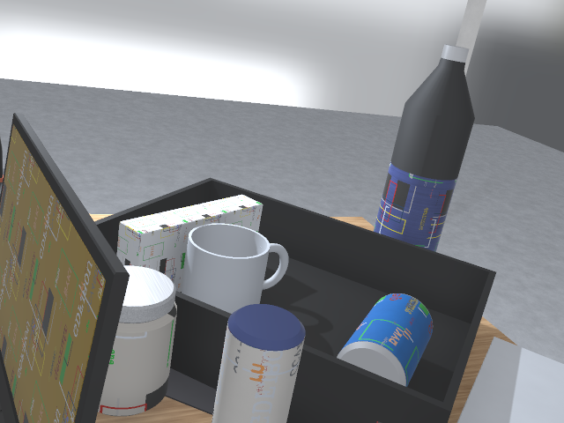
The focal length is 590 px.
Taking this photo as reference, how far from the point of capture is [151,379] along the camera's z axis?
1.535ft

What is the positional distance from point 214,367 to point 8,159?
0.26m

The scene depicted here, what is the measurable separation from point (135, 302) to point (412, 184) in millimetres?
410

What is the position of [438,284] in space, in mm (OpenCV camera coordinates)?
(192, 89, 719)

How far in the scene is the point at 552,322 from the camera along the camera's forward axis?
7.406 ft

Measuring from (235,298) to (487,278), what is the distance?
0.29 metres

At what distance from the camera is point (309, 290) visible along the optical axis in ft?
2.37

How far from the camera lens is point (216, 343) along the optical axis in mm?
512

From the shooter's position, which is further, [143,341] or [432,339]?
[432,339]

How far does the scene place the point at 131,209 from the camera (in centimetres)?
68.0

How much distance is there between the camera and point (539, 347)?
80.98 inches

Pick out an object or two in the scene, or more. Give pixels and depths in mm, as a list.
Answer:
- bottle [428,154]: 714 mm
- mug [228,273]: 591 mm
- can [390,338]: 525 mm

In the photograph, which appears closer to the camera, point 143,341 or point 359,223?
point 143,341

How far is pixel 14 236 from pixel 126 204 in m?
2.18

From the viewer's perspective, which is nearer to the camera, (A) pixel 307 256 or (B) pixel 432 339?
(B) pixel 432 339

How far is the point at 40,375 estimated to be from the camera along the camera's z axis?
0.39 meters

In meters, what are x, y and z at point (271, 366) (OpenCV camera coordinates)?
(-0.006, 0.099, 0.378)

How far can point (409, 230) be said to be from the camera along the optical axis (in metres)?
0.75
